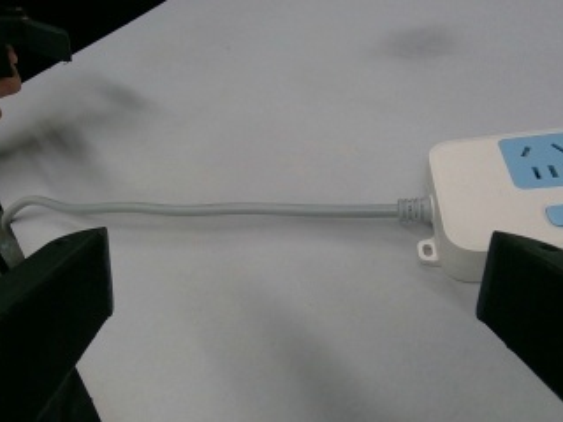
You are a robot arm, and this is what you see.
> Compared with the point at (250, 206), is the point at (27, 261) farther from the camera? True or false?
False.
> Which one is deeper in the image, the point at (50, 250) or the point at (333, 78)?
The point at (333, 78).
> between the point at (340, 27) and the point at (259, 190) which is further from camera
The point at (340, 27).
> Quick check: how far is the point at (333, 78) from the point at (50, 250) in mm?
Approx. 285 mm.
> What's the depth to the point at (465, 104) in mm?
Approx. 261 mm.
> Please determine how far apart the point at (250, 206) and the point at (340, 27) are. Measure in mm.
Approx. 227 mm.
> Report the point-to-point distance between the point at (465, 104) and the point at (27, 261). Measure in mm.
Approx. 268 mm.
